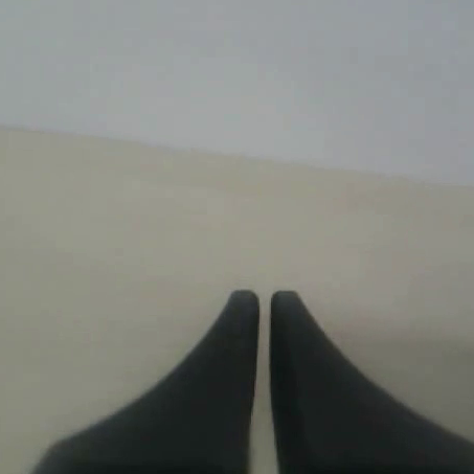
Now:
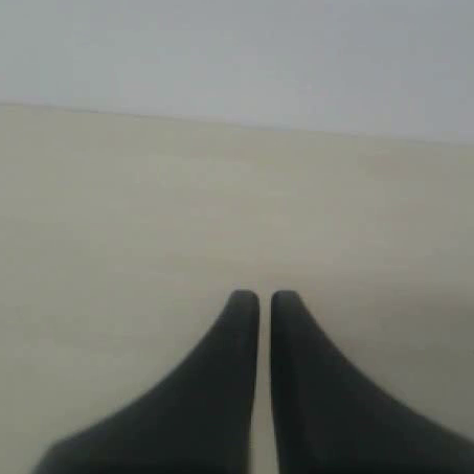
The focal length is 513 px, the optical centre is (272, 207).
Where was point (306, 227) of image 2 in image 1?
[282, 256]
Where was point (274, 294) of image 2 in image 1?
on the gripper
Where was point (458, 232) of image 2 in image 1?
[431, 266]
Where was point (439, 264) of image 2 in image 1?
[412, 297]
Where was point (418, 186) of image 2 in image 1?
[393, 219]
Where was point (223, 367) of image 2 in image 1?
on the gripper
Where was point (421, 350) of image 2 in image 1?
[391, 382]
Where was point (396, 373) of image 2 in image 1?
hidden
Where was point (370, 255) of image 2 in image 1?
[345, 286]
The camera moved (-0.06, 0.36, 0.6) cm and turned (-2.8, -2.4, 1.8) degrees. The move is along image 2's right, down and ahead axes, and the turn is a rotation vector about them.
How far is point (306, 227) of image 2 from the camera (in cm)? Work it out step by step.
Same point in image 1: (282, 256)
Lens distortion: small
Corrected for the turn = (282, 256) rotated by (2.8, 2.4, -1.8) degrees = (305, 230)
Shift in y = 230 - 227 = 3 px, too small to triangulate
Depth by eye: about 48.3 cm
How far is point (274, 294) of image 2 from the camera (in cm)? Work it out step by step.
Same point in image 1: it moves with the camera, so can't triangulate
Depth by eye: about 10.6 cm
